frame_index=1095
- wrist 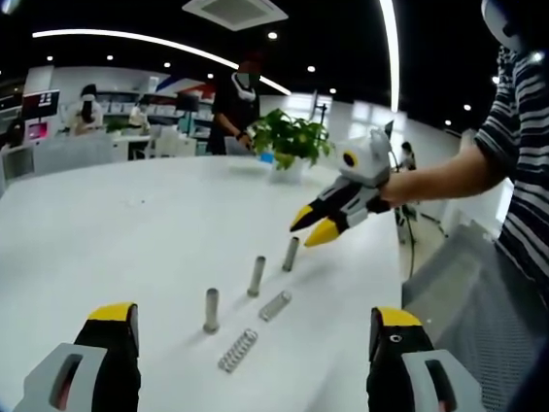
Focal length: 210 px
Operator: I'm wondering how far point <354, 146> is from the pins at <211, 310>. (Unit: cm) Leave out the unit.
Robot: 26.9
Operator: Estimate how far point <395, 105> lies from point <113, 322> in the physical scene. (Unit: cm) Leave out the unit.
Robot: 506.1
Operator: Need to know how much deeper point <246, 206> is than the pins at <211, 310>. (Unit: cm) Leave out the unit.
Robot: 38.2
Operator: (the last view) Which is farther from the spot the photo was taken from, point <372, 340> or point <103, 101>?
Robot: point <103, 101>
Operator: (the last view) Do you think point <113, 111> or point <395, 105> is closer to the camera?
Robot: point <113, 111>
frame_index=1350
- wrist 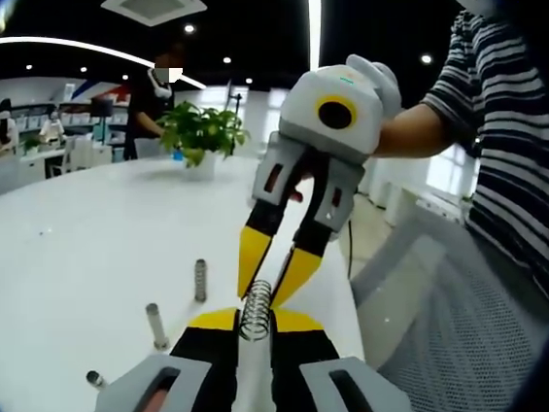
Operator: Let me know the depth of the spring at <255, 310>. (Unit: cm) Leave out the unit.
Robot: 10.9
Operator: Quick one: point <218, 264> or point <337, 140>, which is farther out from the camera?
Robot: point <218, 264>
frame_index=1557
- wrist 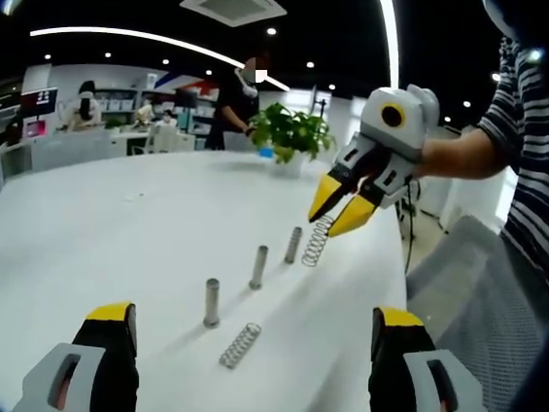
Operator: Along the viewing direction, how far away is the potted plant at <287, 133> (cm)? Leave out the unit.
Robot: 86.0
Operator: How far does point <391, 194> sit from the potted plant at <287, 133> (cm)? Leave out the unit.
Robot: 75.1
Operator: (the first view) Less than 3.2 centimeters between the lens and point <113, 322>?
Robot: No.
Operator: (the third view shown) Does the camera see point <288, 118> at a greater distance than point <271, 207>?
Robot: Yes.
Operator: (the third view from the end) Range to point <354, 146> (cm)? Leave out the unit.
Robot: 26.8
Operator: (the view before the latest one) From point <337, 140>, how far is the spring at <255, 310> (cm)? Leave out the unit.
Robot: 12.6
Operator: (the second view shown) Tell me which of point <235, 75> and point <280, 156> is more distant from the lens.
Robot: point <235, 75>
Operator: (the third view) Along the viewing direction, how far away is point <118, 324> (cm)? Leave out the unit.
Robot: 6.1
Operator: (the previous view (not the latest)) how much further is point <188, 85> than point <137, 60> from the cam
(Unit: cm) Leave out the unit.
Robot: 133.3
